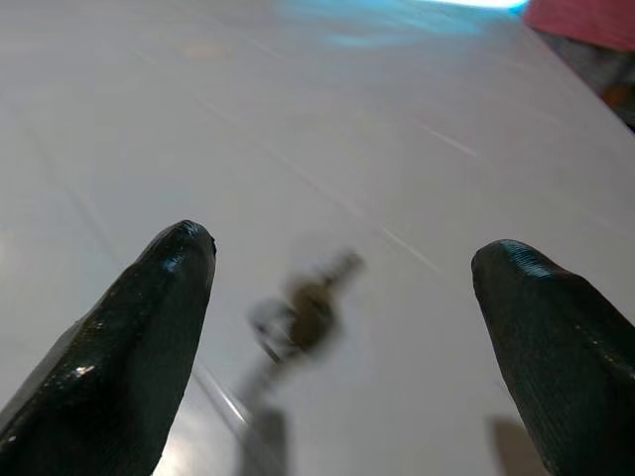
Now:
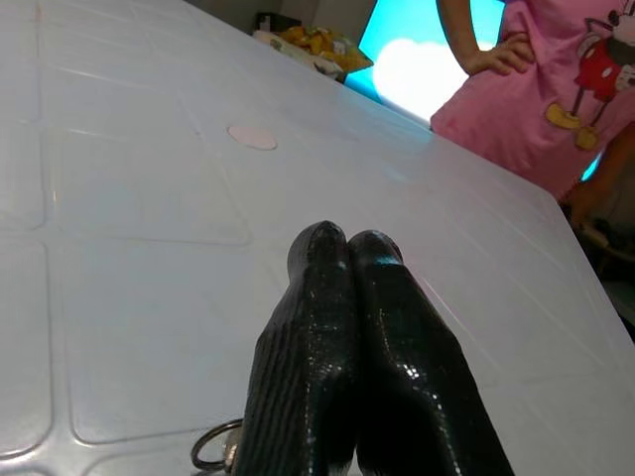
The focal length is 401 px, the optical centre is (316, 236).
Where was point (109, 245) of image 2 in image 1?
[126, 175]
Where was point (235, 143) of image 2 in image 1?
[194, 67]
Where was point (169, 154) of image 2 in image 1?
[140, 95]
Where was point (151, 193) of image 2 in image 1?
[140, 129]
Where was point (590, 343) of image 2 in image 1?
[570, 129]
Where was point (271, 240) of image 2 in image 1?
[259, 132]
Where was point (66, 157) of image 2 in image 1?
[54, 124]
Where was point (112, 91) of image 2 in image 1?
[62, 60]
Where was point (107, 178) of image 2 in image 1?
[97, 129]
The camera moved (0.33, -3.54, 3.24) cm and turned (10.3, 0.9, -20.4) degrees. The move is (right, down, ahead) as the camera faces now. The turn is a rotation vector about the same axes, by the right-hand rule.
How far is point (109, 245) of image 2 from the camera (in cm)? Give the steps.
Same point in image 1: (126, 175)
Lens distortion: small
Corrected for the turn = (126, 175) rotated by (-10.3, -0.9, 20.4) degrees = (143, 184)
Parallax in y = 184 - 245 = -61 px
Pixels from centre = 184 - 236 = -52 px
Depth = (focal length × move down - pixels from centre × move ahead) / parallax = (401 × (-3.54) - (-52) × 3.24) / (-61) = (-1419.54 - (-168.48)) / (-61) = -1251.06 / (-61) = 20.5 cm
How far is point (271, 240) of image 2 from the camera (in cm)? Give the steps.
Same point in image 1: (259, 132)
Lens distortion: small
Corrected for the turn = (259, 132) rotated by (-10.3, -0.9, 20.4) degrees = (281, 191)
Parallax in y = 191 - 240 = -49 px
Pixels from centre = 191 - 236 = -45 px
Depth = (focal length × move down - pixels from centre × move ahead) / parallax = (401 × (-3.54) - (-45) × 3.24) / (-49) = (-1419.54 - (-145.8)) / (-49) = -1273.74 / (-49) = 26.0 cm
